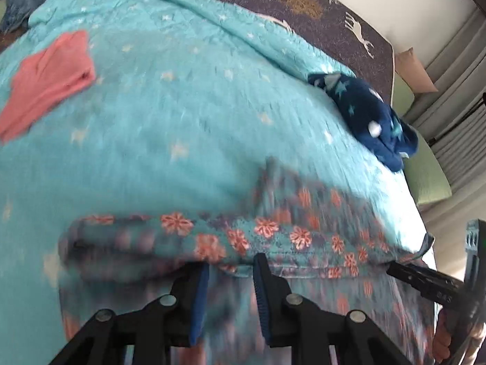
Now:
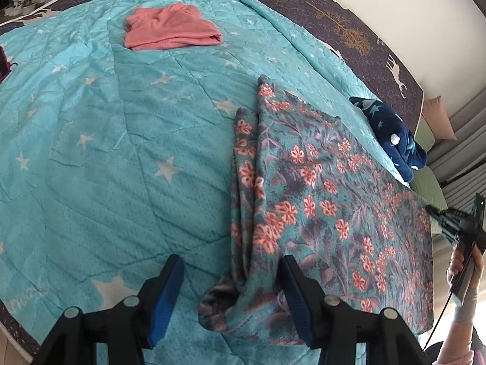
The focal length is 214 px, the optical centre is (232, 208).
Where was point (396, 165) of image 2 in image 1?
[381, 158]
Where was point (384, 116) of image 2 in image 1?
[355, 96]
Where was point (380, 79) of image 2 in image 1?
[341, 42]
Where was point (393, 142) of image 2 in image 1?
[373, 133]
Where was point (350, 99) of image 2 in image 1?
[308, 78]
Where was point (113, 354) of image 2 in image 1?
on the gripper
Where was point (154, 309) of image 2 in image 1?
on the gripper
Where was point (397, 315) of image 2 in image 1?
on the gripper
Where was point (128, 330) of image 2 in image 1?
on the gripper
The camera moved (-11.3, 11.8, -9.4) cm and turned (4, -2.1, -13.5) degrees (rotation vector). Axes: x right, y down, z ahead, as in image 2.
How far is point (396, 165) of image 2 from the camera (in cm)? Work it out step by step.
Same point in image 1: (381, 158)
Lens distortion: too large to triangulate
Depth by eye ≈ 46.2 cm
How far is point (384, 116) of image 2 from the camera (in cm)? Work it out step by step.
Same point in image 1: (355, 96)
Lens distortion: too large to triangulate
Depth by eye ≈ 44.8 cm
